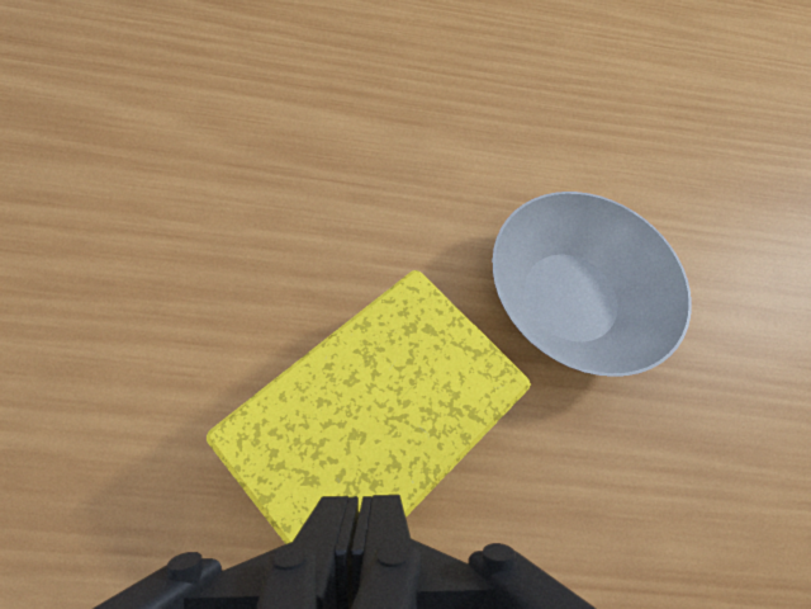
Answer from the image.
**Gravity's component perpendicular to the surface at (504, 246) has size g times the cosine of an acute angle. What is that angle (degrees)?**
49

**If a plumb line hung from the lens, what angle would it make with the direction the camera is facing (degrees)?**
25

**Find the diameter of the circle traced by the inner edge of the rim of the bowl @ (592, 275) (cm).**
10

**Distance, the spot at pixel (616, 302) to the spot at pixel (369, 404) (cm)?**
16

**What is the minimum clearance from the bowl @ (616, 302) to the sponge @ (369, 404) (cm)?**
2

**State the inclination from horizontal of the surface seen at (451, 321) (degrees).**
0

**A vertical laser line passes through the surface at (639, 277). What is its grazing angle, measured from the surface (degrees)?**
47

